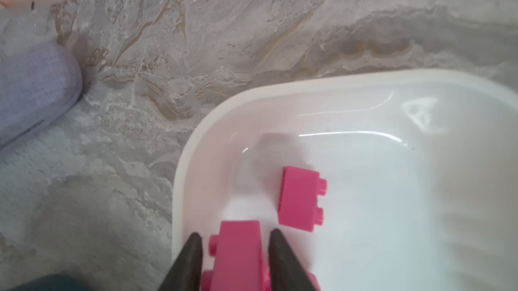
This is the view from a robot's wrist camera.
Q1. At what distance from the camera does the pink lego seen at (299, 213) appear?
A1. The pink lego seen at (299, 213) is at a depth of 12.1 cm.

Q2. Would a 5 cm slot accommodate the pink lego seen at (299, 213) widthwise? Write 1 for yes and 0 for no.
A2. 1

